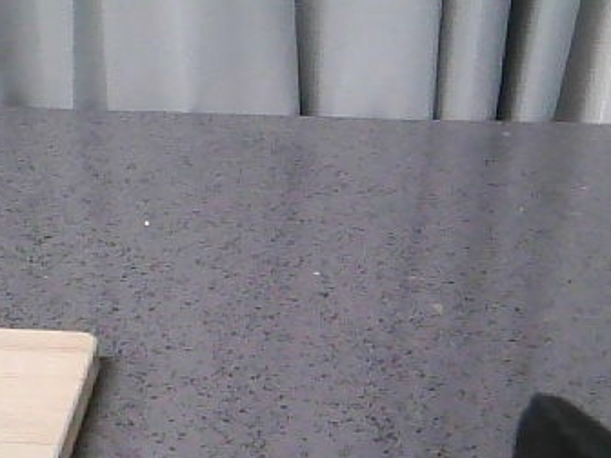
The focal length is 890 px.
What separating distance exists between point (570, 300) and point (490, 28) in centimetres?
27.6

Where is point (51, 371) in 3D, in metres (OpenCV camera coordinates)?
(-0.114, 0.064, 0.396)

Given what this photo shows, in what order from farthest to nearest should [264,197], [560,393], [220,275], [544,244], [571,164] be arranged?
[571,164] → [264,197] → [544,244] → [220,275] → [560,393]

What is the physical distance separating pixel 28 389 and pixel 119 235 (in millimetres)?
173

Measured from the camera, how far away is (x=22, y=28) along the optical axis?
2.327 ft

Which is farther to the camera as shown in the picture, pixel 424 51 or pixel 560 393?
pixel 424 51

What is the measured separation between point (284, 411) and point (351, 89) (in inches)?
15.04

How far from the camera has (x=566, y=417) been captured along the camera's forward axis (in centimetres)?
10.9

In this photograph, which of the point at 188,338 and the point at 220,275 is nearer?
the point at 188,338

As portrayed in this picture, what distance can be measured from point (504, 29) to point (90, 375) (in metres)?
0.456

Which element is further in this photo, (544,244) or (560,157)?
(560,157)

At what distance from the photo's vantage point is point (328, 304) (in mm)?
489

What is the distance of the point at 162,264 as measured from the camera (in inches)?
20.32

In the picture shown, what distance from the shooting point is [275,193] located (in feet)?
1.977

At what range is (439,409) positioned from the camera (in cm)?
41.6

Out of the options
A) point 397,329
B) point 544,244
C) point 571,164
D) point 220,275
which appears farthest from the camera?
point 571,164

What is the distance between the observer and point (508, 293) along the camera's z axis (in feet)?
1.664

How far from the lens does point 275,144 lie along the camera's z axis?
2.216 feet

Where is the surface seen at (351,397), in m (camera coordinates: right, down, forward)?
(0.022, 0.079, 0.420)

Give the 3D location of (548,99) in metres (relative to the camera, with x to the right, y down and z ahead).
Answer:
(0.198, -0.107, 0.742)

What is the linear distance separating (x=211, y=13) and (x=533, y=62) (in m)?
0.259

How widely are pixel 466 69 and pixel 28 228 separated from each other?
0.366 meters

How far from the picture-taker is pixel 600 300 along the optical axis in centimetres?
50.6
